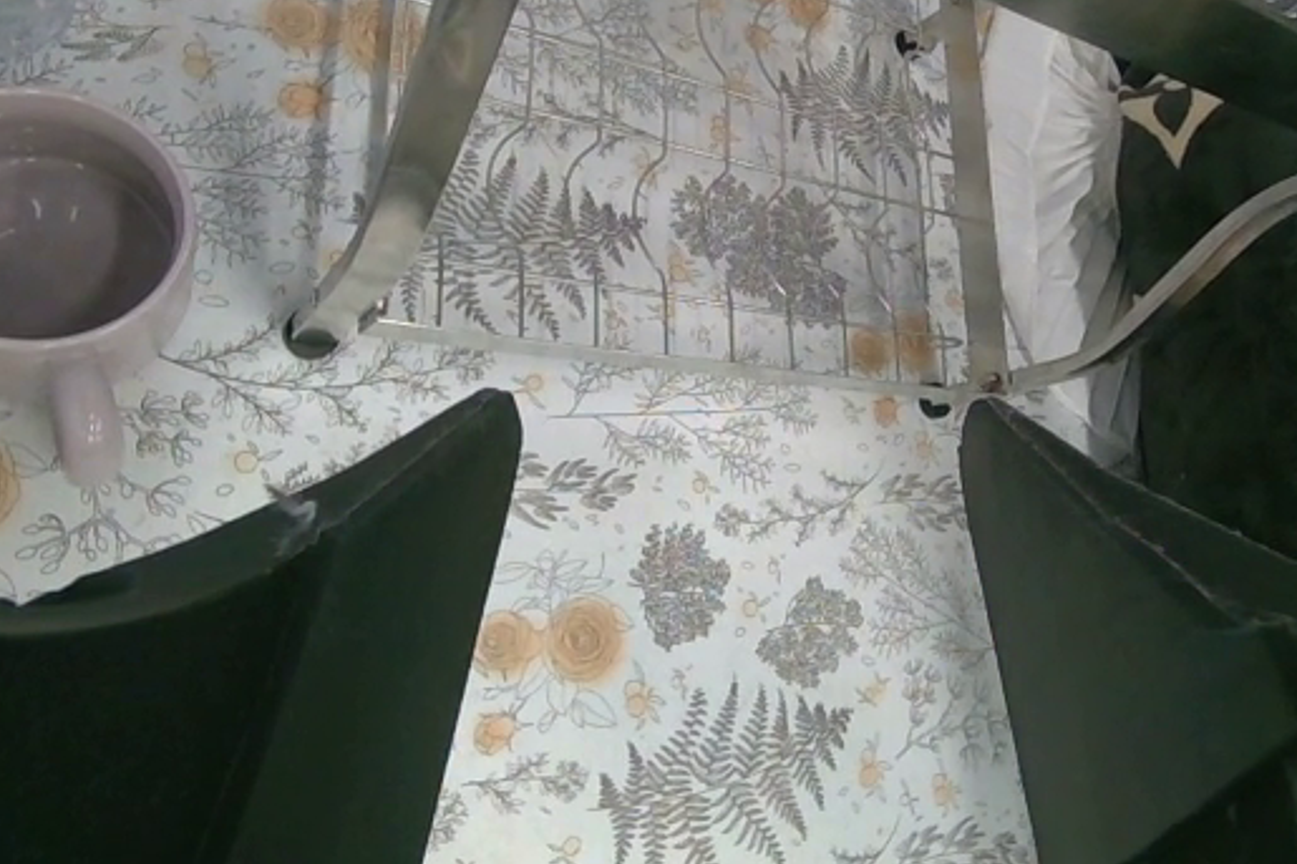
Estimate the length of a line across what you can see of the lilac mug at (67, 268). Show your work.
Actual size ≈ 12.7 cm
Opposite edges: (67, 94), (67, 472)
Size in pixels = 472 - 94 = 378 px
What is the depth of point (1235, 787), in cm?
6.5
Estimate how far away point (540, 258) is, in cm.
50.8
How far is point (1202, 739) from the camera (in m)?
0.070
